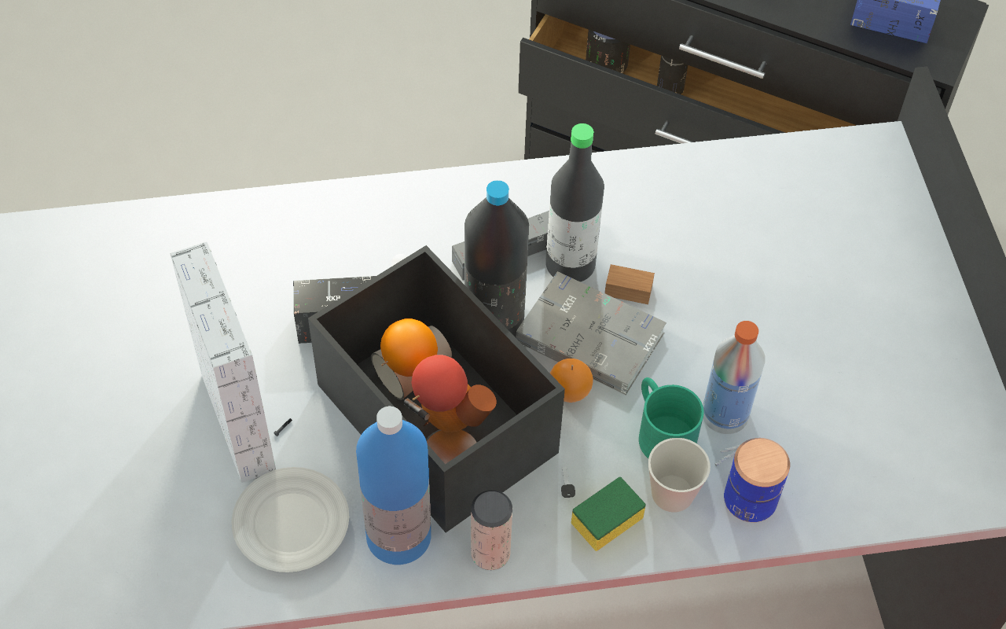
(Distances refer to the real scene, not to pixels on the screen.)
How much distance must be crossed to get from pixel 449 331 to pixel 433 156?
1.355 meters

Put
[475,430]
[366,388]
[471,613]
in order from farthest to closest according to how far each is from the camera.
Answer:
[471,613], [475,430], [366,388]

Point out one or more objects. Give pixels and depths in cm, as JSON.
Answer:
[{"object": "battery", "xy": [416, 409], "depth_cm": 213.6}, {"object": "cylinder", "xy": [475, 406], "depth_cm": 207.4}]

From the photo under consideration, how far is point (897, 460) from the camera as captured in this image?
2202mm

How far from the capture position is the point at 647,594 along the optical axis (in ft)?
9.741

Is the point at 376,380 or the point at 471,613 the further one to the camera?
the point at 471,613

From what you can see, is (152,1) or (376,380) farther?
(152,1)

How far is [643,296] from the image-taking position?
233.2 centimetres

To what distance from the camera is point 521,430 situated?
6.750 ft

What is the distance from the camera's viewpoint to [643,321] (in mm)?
2294

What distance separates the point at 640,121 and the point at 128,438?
1.203 meters

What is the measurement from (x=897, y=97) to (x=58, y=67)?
2007 millimetres

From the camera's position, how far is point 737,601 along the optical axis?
296.3 centimetres

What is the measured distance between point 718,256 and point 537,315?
0.311m

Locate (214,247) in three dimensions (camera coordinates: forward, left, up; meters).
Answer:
(2.391, 0.439, 0.102)

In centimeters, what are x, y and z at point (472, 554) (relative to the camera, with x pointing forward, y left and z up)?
(208.6, 4.0, -31.9)

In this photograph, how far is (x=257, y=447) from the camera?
2.106 m

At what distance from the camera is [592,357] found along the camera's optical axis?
225.7 cm
